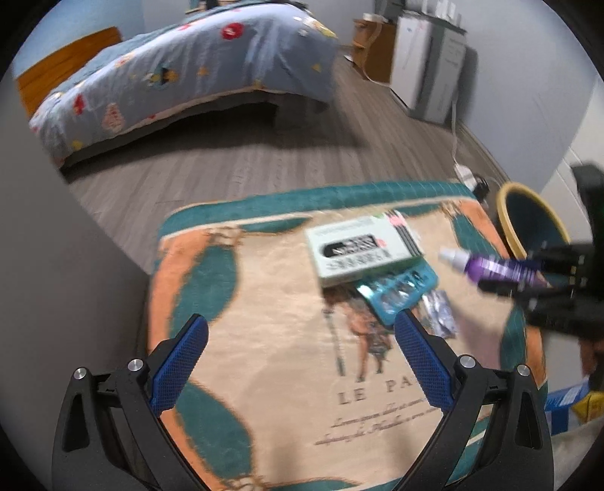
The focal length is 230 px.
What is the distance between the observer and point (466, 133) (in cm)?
85.1

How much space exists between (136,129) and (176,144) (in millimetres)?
237

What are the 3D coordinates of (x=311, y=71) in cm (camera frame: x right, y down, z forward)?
(2.8, -58.4, 60.1)

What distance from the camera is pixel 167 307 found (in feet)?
0.76

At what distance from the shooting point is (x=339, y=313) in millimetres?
239

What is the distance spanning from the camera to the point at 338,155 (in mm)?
762

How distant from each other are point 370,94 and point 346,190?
1.25m

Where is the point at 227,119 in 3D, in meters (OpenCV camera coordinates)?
(-0.354, -0.613, 0.933)

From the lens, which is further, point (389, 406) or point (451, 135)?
point (451, 135)

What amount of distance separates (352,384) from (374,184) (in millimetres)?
263

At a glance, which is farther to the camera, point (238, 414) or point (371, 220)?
point (371, 220)

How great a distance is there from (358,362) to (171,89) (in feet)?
3.30

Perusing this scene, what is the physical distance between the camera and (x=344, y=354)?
215mm

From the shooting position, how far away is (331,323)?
0.23 m

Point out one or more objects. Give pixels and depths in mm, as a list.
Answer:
- box (358, 249): 248 mm

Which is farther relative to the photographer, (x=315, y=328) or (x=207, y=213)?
(x=207, y=213)

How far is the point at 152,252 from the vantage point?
55.6 centimetres

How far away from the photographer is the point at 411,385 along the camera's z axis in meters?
0.19
